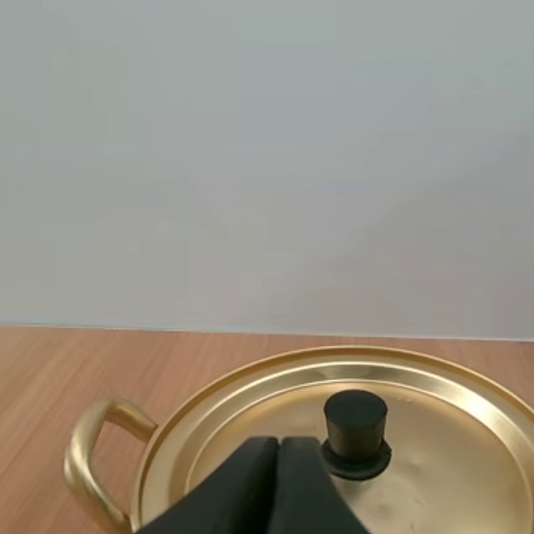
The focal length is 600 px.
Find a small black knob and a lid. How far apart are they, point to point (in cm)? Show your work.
Small black knob: at (354, 450), depth ≈ 21.8 cm
Lid: at (476, 502), depth ≈ 21.8 cm
Gap across the image ≈ 4.9 cm
Depth gap = 21.8 - 21.8 = 0.0 cm
Total distance = sqrt(gap across the image^2 + depth gap^2) = sqrt(4.9^2 + 0.0^2) = 4.9 cm
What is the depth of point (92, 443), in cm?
21.0
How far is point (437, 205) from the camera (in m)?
0.399
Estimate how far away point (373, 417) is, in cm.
21.7
